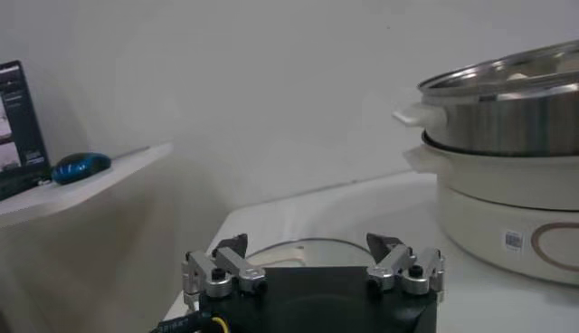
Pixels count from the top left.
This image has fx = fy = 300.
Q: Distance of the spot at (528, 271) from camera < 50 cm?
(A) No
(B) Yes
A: (B)
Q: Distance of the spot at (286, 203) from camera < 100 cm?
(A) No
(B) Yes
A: (B)
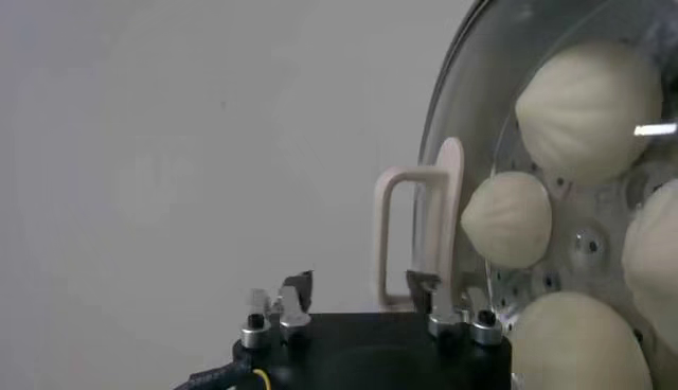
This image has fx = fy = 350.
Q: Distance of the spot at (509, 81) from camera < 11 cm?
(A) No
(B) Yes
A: (A)
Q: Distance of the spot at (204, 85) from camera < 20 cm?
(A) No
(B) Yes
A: (A)
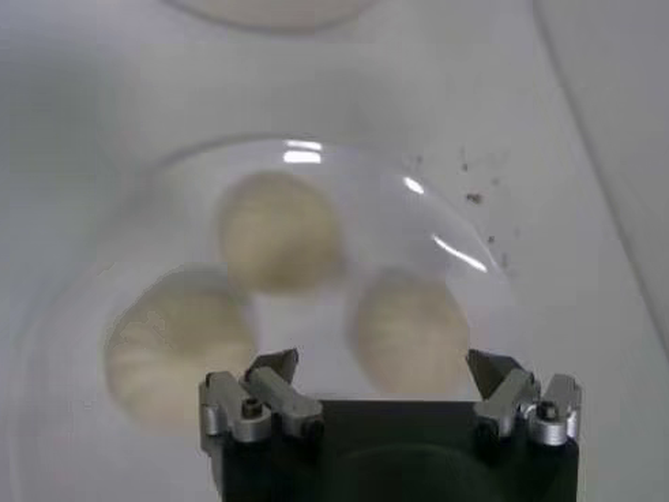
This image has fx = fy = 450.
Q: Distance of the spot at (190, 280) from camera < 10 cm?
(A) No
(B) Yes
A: (A)
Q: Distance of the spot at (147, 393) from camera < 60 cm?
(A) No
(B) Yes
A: (B)
